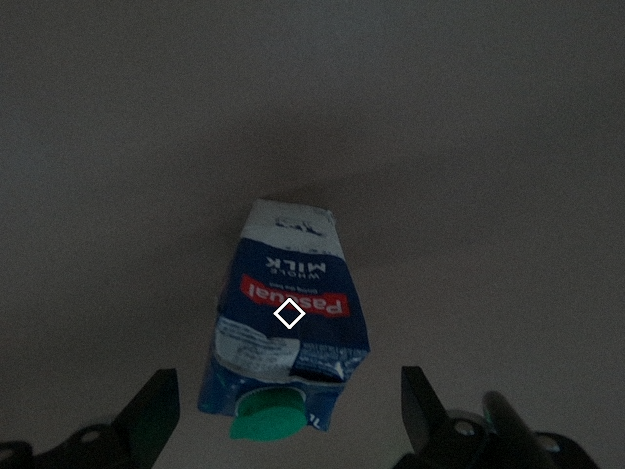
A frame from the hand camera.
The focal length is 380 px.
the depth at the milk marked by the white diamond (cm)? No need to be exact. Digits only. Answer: 18
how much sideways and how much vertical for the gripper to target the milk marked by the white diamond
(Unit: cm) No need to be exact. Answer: 0 to the left, 2 up
